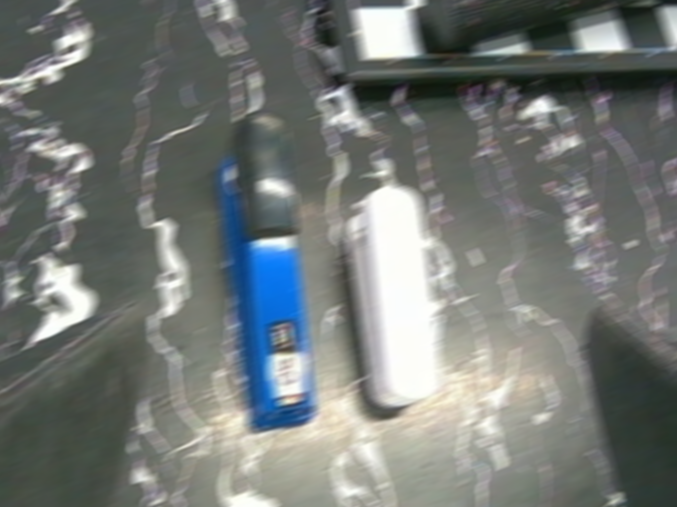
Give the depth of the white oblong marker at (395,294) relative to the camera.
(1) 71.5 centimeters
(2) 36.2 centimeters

(2) 36.2 centimeters

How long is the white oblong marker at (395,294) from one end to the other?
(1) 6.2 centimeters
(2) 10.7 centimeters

(2) 10.7 centimeters

